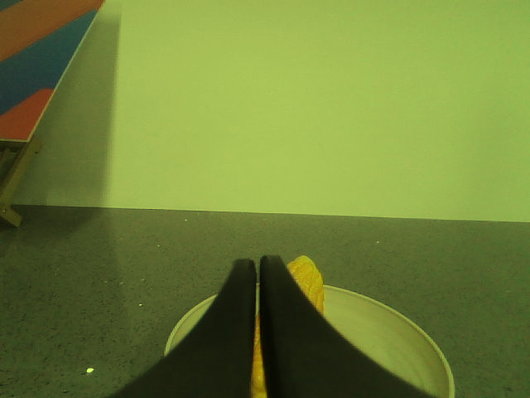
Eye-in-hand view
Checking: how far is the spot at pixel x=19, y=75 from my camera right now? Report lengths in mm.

Around 502 mm

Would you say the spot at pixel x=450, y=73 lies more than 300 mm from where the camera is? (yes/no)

Yes

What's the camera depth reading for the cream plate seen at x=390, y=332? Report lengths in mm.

Around 337 mm

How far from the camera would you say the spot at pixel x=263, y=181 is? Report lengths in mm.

Around 666 mm

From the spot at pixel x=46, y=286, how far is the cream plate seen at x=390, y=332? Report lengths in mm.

Around 340 mm

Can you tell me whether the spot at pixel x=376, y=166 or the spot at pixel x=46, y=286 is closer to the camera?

The spot at pixel x=46, y=286

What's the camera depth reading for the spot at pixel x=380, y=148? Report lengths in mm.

Around 654 mm

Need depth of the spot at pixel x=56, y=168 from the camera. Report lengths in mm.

Around 661 mm

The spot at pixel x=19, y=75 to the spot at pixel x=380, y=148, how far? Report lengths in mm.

Around 517 mm

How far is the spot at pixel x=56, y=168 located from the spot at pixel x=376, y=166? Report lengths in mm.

Around 518 mm

